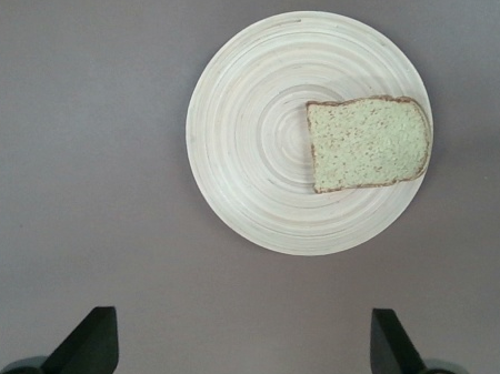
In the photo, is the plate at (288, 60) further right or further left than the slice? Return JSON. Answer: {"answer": "left"}
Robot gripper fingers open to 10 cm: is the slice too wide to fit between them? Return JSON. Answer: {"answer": true}
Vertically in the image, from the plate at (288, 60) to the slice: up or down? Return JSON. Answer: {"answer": "down"}
